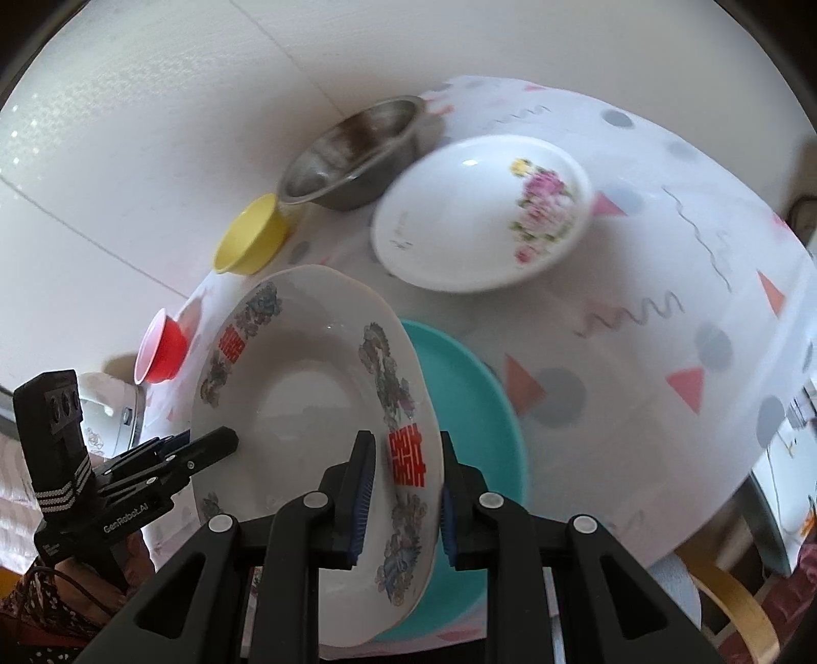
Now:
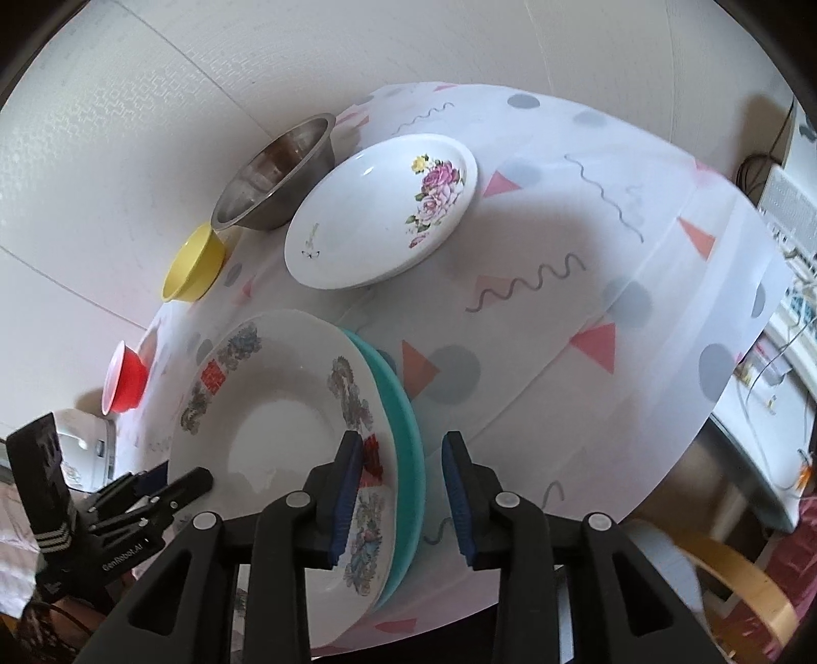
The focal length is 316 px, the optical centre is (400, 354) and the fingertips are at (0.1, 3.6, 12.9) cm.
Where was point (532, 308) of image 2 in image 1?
[635, 342]
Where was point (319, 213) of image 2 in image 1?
[409, 201]
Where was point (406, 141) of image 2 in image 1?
[508, 141]
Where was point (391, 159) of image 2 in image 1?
[491, 157]
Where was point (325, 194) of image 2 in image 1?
[416, 182]
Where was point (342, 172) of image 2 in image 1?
[435, 161]
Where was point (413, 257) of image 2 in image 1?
[526, 269]
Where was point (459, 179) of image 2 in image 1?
[564, 192]
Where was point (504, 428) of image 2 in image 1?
[605, 457]
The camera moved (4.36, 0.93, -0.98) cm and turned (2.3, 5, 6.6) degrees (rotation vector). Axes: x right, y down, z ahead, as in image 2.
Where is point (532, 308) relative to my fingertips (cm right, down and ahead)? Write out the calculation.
Match in image 1: (635, 342)
Lens distortion: too large to triangulate
Depth by eye ≈ 15.5 cm
Right of the camera ≈ 6.9 cm
Down from the camera ≈ -2.4 cm
Offset = (right, down, depth) - fingertips = (6.9, -2.4, 15.5) - (0.1, 3.6, 12.9) = (6.8, -6.0, 2.6) cm
Is that point where the fingertips would close? no
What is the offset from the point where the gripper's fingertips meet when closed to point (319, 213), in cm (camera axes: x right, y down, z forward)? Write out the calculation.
Match in image 1: (409, 201)
Lens distortion: too large to triangulate
Depth by eye ≈ 24.1 cm
Right of the camera ≈ -6.9 cm
Down from the camera ≈ -11.9 cm
Offset = (right, down, depth) - fingertips = (-6.9, -11.9, 24.1) - (0.1, 3.6, 12.9) = (-7.0, -15.5, 11.2) cm
Is that point where the fingertips would close? no
